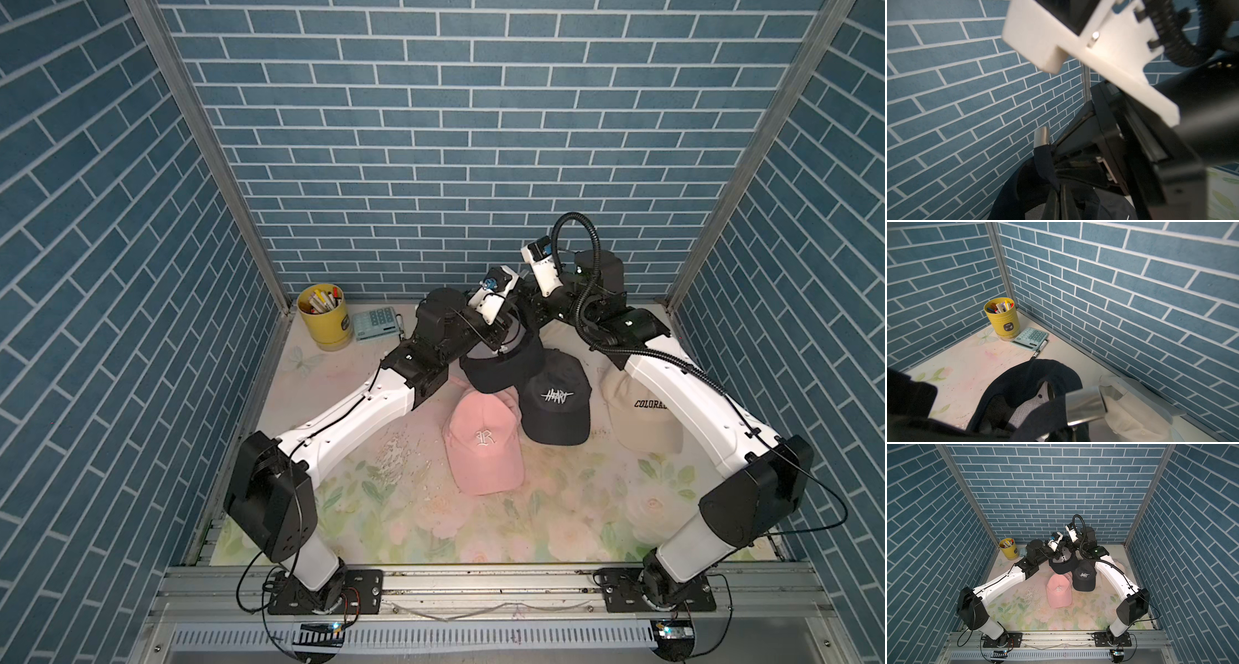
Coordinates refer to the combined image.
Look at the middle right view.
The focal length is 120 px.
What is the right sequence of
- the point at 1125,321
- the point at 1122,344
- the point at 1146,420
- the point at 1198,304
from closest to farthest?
the point at 1198,304
the point at 1146,420
the point at 1125,321
the point at 1122,344

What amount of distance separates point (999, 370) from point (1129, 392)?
1.536 feet

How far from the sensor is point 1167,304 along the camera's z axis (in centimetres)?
30.7

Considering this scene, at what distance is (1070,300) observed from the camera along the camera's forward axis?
0.50 m

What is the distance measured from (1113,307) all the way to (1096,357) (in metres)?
0.25

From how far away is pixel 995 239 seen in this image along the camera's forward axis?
55.3 centimetres

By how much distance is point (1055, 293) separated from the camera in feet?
1.72

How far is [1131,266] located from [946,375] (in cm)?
71.3

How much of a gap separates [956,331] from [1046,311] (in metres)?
0.46

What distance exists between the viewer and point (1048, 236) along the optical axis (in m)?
0.41

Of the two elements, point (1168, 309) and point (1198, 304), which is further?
point (1168, 309)

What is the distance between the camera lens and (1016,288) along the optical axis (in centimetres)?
69.1

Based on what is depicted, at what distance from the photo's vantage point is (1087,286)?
414 millimetres

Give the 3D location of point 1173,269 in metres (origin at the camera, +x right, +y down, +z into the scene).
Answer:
(0.236, -0.135, 0.268)

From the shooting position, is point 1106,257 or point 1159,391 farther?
point 1159,391

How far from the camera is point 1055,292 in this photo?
1.718 ft

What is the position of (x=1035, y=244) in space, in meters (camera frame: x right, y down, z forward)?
(-0.109, -0.317, 0.457)
